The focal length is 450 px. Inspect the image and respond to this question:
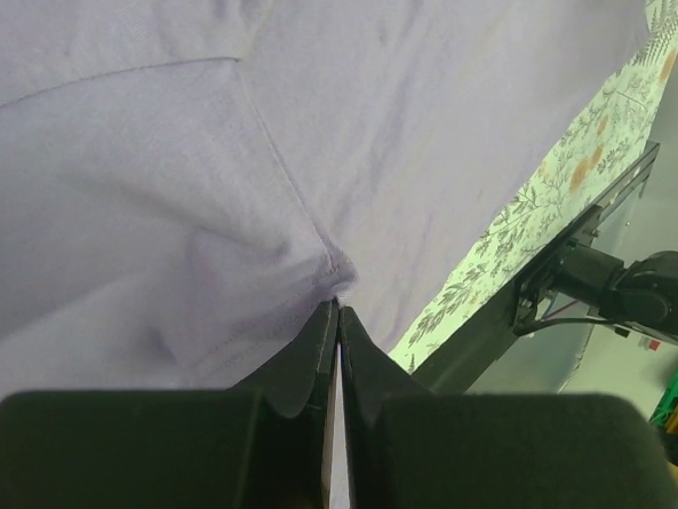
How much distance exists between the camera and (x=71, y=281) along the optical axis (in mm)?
150

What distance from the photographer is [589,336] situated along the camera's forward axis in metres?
0.944

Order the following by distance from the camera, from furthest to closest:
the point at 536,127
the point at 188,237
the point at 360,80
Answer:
the point at 536,127, the point at 360,80, the point at 188,237

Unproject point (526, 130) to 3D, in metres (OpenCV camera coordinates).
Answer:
(0.140, -0.092, 0.334)

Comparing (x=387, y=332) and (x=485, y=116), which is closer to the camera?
(x=485, y=116)

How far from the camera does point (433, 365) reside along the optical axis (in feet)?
1.326

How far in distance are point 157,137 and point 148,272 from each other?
1.98 inches

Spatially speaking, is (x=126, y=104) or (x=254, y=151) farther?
(x=254, y=151)

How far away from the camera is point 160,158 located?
0.150 metres

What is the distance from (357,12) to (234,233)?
10.6 cm

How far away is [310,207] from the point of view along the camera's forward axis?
213 millimetres

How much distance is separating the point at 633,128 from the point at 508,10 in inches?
15.37

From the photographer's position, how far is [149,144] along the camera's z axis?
5.77 inches

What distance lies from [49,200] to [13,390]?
2.70 inches

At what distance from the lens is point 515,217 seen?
398 mm

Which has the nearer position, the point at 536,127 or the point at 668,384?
the point at 536,127

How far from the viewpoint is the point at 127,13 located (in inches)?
5.16

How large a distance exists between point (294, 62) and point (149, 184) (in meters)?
0.074

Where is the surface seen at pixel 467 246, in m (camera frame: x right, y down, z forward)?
(0.099, -0.006, 0.346)

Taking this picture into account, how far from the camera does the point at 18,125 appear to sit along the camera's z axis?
123 mm

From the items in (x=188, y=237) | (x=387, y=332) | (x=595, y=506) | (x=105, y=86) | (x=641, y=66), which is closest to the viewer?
(x=595, y=506)

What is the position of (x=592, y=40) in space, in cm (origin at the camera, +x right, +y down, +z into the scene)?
(20.4, -17.2, 35.7)
